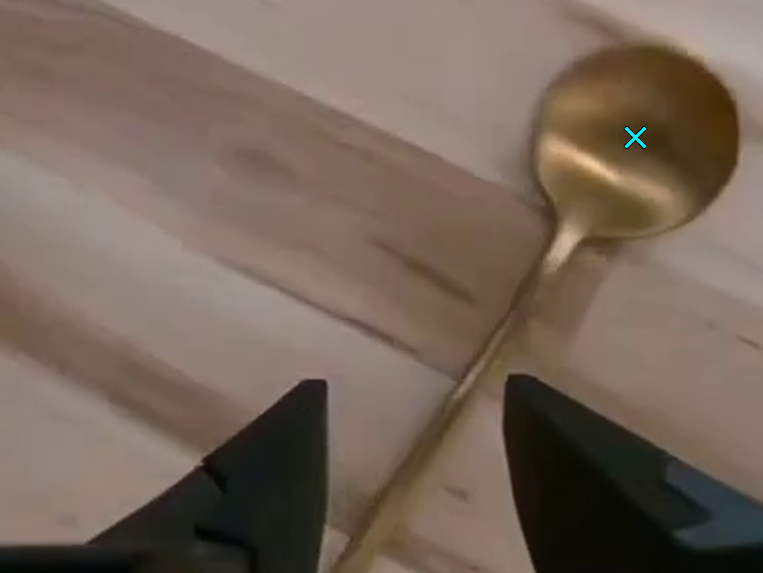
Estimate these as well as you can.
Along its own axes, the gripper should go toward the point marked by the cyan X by 4.4 cm to the right and 3.9 cm up.
